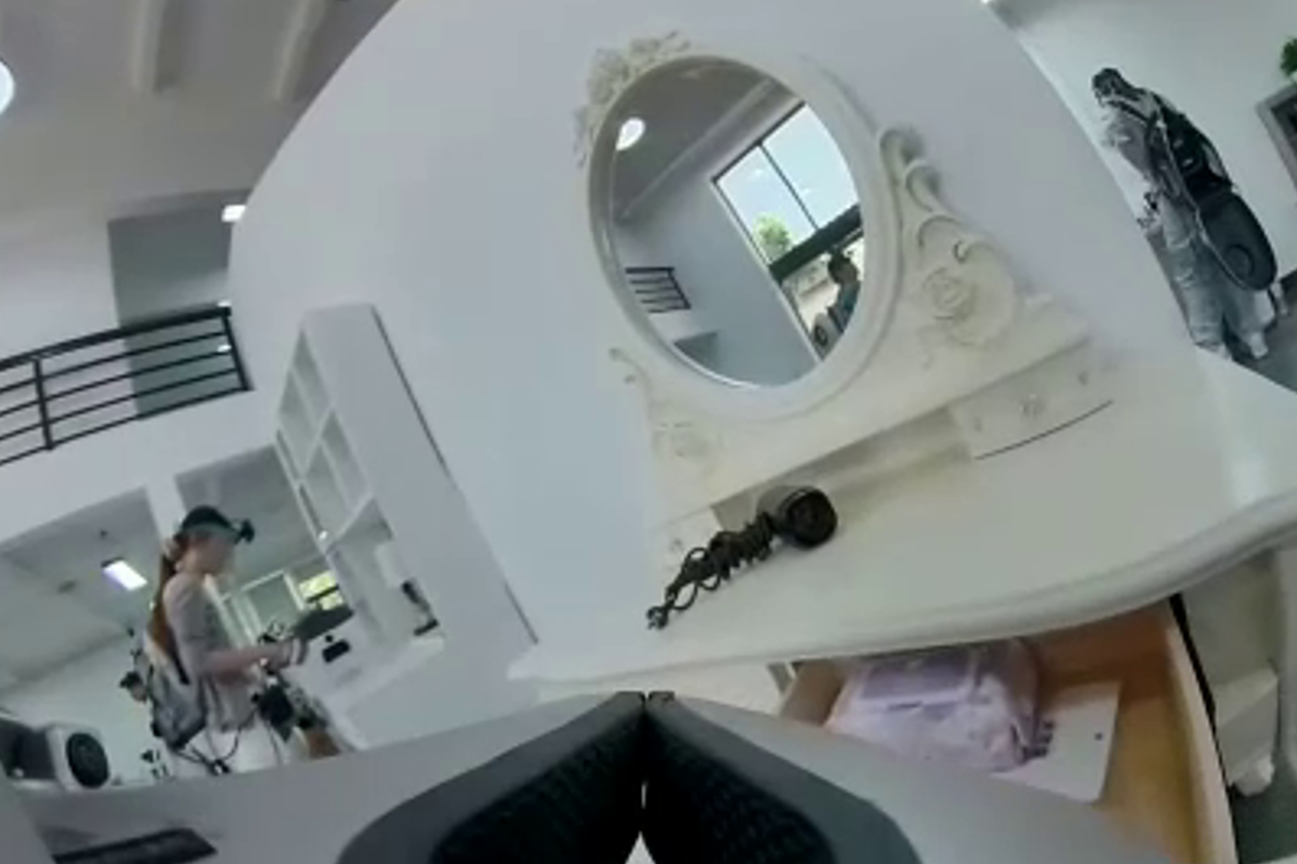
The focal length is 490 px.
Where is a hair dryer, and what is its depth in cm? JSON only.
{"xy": [751, 542], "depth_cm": 59.3}
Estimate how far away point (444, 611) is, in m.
1.346
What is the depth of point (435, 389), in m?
1.409
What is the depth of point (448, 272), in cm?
121.2
